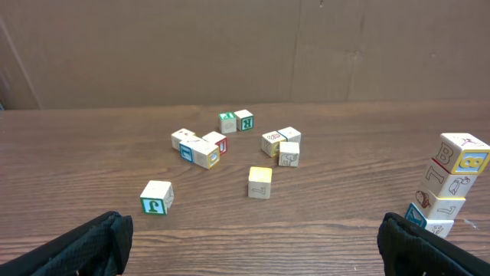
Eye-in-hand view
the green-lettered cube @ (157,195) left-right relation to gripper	left
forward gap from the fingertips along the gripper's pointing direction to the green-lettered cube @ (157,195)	0.170 m
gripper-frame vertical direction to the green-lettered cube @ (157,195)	down
